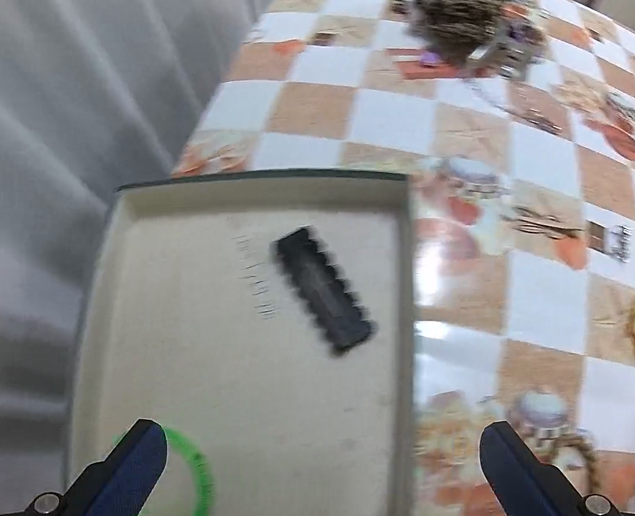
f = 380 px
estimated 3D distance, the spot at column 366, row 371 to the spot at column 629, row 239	20.6 centimetres
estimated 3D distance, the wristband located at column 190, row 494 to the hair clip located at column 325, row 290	13.7 centimetres
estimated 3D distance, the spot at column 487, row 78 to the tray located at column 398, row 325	21.9 centimetres
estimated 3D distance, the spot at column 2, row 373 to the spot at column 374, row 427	48.5 centimetres
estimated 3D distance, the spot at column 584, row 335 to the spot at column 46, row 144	58.4 centimetres
